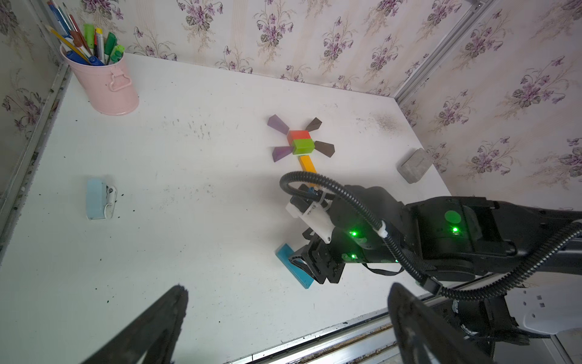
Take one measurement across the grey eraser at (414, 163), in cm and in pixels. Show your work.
Actual size ≈ 6.8 cm
Endpoints: (409, 158), (423, 174)
Size in the image = √((423 - 409)² + (174 - 158)²) = 21 px
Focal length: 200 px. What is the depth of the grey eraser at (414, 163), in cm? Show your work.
Depth = focal length · actual size / size in the image = 200 · 6.8 / 21 = 64.8 cm
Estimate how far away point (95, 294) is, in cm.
31.5
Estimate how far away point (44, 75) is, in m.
0.455
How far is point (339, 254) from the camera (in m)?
0.317
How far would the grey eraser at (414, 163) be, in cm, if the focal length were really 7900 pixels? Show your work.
Depth = focal length · actual size / size in the image = 7900 · 6.8 / 21 = 2558.1 cm
